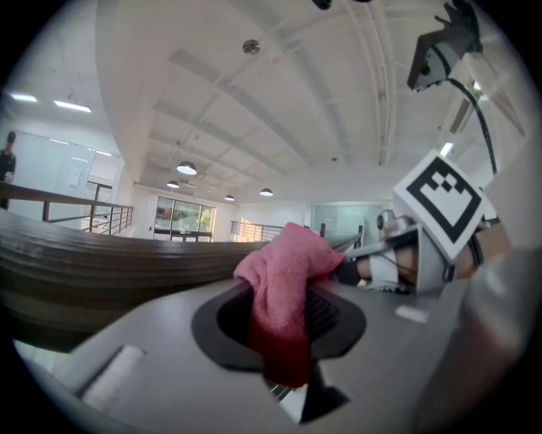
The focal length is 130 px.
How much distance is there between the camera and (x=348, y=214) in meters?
5.57

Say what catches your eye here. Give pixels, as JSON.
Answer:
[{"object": "pink cloth", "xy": [285, 269]}]

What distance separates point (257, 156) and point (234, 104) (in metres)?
2.21

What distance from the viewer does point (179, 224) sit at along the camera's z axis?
239.40 inches

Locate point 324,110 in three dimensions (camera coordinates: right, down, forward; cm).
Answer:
(112.7, -214.7, 220.9)

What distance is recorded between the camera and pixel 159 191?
198.59 inches

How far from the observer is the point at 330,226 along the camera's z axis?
5.97 metres

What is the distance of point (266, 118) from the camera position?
2.85 m

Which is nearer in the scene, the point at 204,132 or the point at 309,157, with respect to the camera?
the point at 204,132

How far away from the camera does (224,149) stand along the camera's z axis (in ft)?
14.03

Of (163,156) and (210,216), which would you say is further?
(210,216)

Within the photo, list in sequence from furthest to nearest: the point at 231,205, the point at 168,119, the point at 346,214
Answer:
1. the point at 231,205
2. the point at 346,214
3. the point at 168,119

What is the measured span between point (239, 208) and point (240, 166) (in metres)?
3.27

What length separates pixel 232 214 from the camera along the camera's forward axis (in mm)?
8190

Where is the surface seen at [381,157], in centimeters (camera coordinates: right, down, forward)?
(339.8, -165.5, 307.0)

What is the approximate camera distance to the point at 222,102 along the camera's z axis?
238.5 cm

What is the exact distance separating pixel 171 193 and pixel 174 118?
14.244 feet

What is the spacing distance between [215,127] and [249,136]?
108.8 cm
